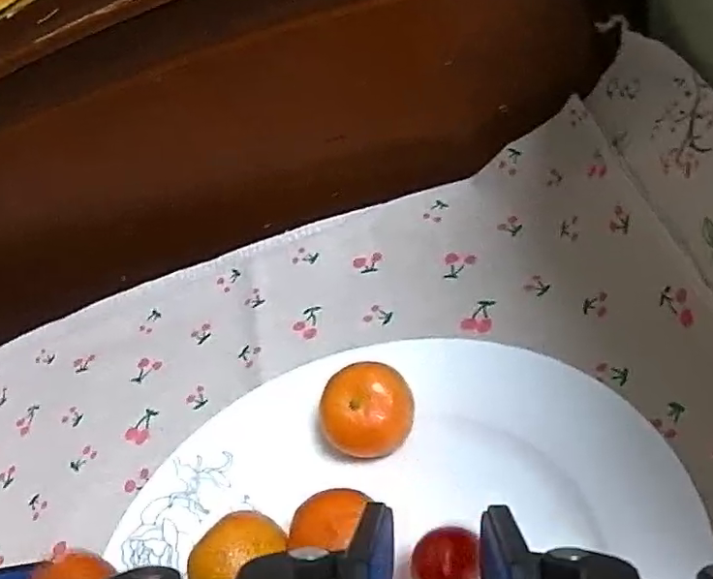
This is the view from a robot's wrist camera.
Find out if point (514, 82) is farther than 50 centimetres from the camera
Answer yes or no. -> no
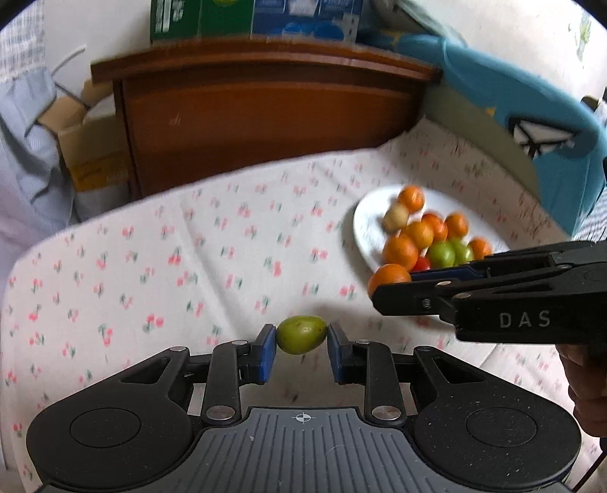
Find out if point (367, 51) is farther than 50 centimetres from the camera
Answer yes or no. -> no
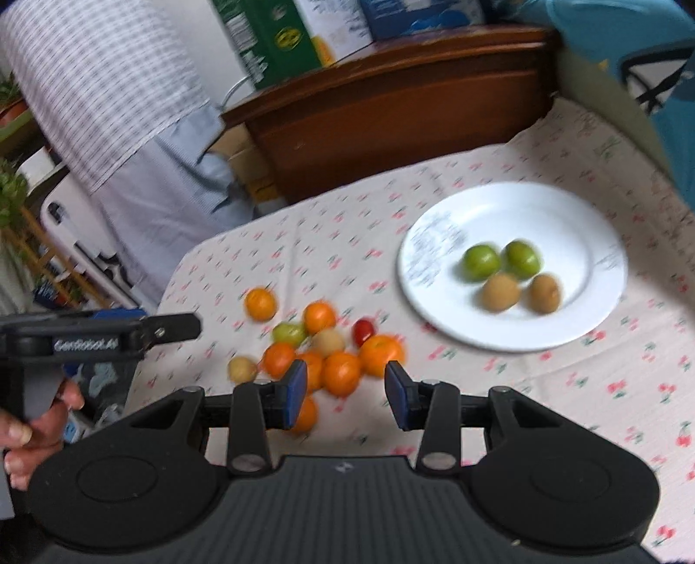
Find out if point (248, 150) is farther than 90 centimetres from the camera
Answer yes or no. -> no
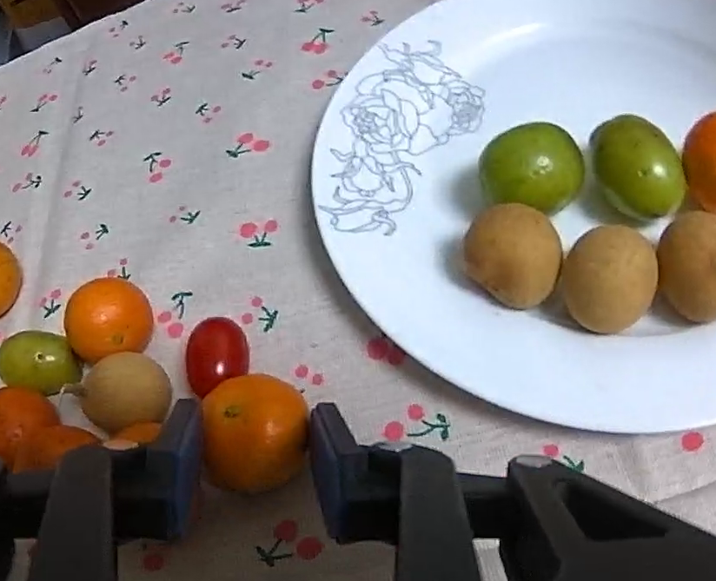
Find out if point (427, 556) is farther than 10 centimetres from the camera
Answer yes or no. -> no
